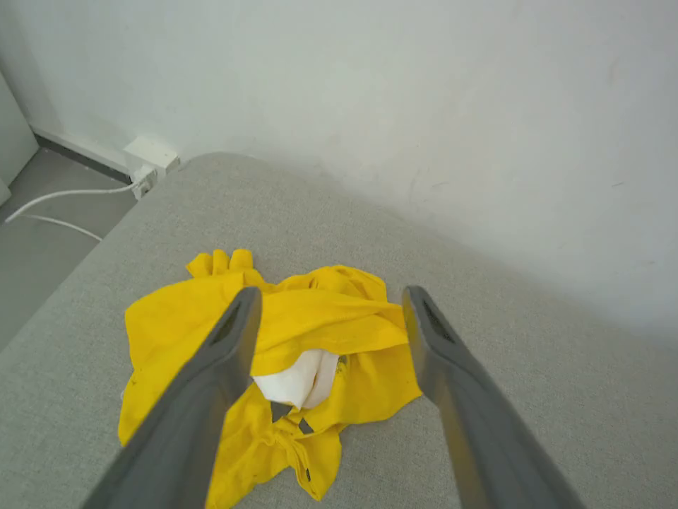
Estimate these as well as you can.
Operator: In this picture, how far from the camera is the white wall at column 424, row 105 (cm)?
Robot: It's 46 cm away.
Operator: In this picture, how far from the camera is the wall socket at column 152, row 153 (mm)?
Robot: Looks like 689 mm.
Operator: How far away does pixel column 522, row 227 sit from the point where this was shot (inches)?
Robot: 21 in, roughly.
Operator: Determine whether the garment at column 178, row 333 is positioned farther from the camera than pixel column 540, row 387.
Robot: No
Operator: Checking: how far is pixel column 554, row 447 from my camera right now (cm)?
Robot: Approximately 33 cm.
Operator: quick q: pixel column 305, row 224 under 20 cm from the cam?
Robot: No
